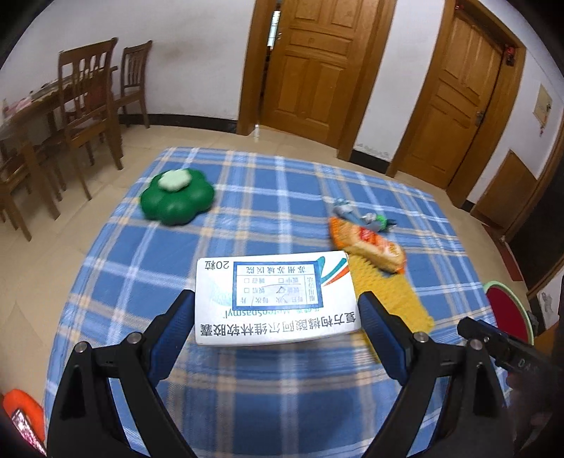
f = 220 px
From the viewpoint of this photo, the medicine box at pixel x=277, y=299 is 109 millimeters away.
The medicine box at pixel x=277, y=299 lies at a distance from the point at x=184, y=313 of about 48 millimeters.
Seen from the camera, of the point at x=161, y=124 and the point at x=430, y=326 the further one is the point at x=161, y=124.
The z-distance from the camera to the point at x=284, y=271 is 118 millimeters.
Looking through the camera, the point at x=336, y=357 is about 158 millimeters away.
